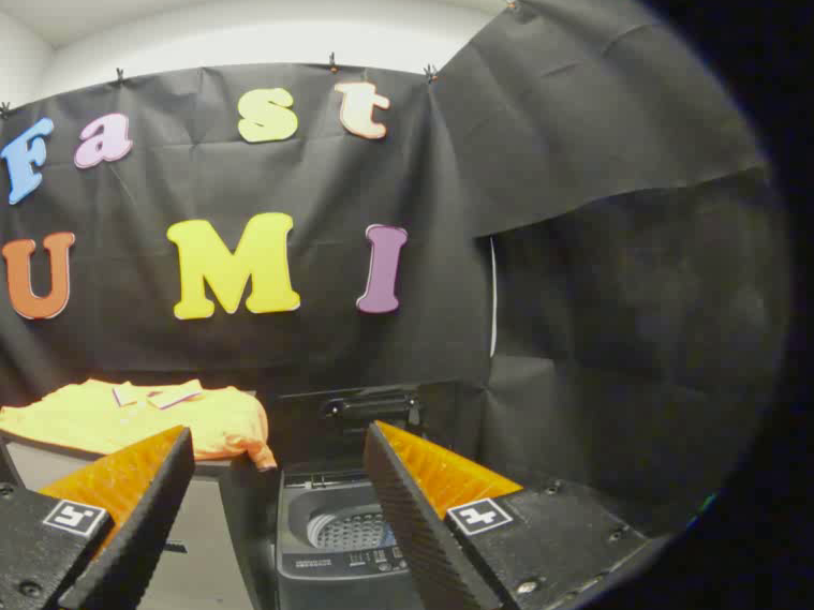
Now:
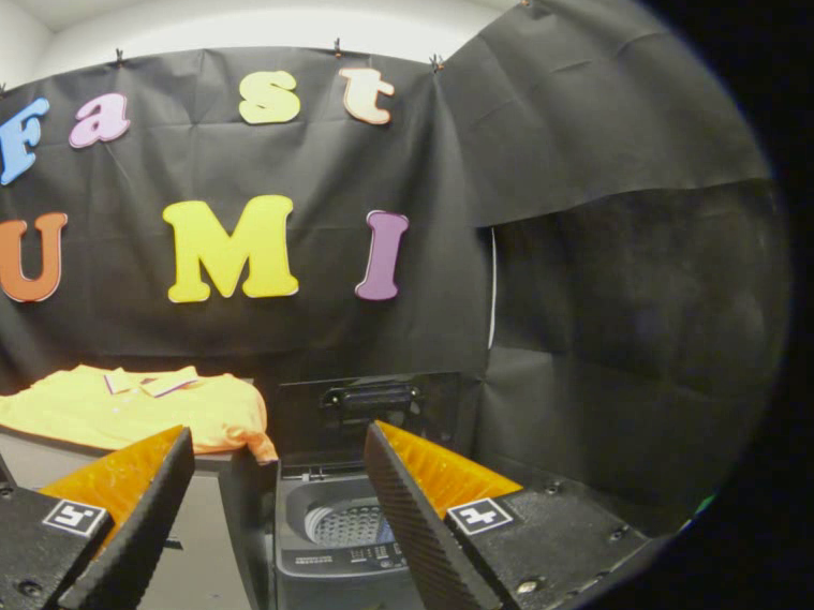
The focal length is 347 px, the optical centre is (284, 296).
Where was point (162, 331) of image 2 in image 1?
[168, 347]
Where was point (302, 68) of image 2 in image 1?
[299, 84]
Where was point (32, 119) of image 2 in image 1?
[37, 139]
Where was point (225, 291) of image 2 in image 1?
[229, 307]
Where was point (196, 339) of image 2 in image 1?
[201, 354]
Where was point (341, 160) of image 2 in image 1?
[339, 175]
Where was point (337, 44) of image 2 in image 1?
[332, 59]
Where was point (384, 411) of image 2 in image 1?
[385, 418]
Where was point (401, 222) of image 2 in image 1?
[400, 235]
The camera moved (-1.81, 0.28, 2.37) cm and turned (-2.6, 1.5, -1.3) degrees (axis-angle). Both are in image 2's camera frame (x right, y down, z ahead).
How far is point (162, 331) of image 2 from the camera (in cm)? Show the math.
Match in image 1: (168, 347)
Lens distortion: too large to triangulate
Depth by eye ≈ 91.9 cm
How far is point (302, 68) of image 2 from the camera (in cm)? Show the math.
Match in image 1: (299, 84)
Lens distortion: too large to triangulate
Depth by eye ≈ 87.4 cm
